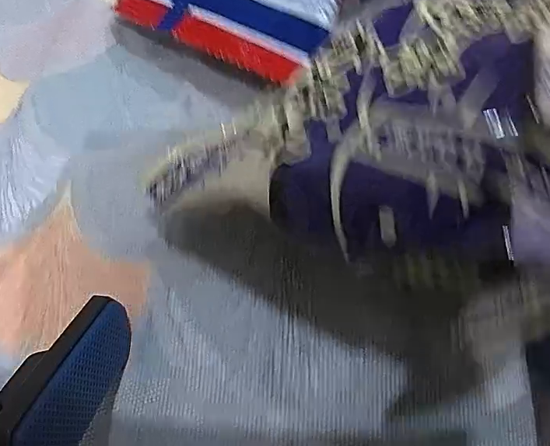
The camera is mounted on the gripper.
### How long would a straight line from the blurred purple bag at (432, 126) to the spot at pixel (55, 7) be? Answer in mm. Digits only.
172

### Tell me if the blurred purple bag at (432, 126) is nearer to the camera than 40 millimetres.
no

### Tell me the distance from the viewpoint to the spot at pixel (11, 2). Answer in mm. Digits only.
180

### Compare the depth of the spot at pixel (427, 422) and the spot at pixel (55, 7); which is closer to the camera?
spot at pixel (427, 422)

### Work out how far the spot at pixel (355, 94) is from the camera's viewpoint. Answer in mm. Digits only.
89

### Is it the case that the spot at pixel (277, 254) is closer to the camera than the spot at pixel (76, 375)?
no

